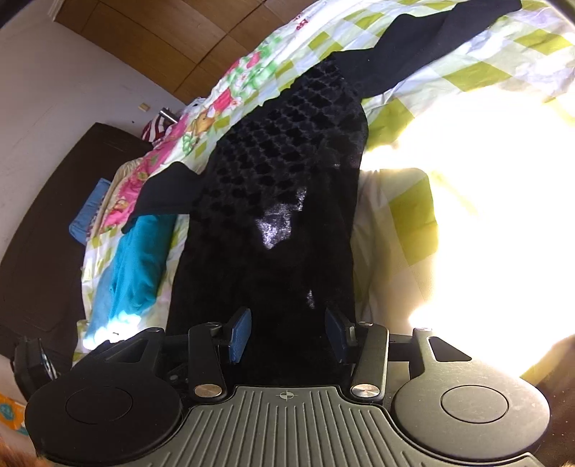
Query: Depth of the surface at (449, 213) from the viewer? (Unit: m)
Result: 0.157 m.
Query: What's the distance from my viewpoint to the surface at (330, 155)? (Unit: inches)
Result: It's roughly 9.3 in from the lens.
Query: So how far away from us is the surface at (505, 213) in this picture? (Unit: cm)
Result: It's about 12.7 cm away.
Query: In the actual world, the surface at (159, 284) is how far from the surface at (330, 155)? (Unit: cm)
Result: About 37.5 cm, straight-line.
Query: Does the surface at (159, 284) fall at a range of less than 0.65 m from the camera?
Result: Yes
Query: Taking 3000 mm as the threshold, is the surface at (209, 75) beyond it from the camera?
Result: No
